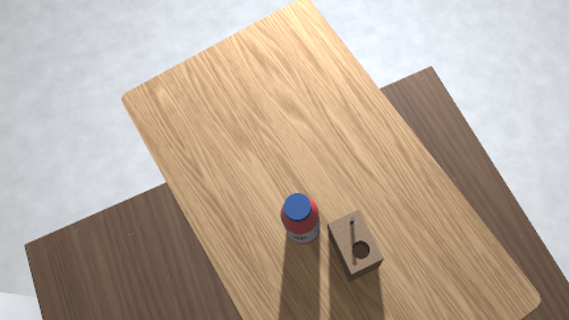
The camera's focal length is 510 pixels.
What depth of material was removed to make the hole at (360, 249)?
2.7 centimetres
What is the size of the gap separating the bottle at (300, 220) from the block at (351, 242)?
1.2 centimetres
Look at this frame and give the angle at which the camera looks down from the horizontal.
70 deg
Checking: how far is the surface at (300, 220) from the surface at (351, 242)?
6.9 centimetres
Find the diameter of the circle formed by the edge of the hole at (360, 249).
2.1 centimetres
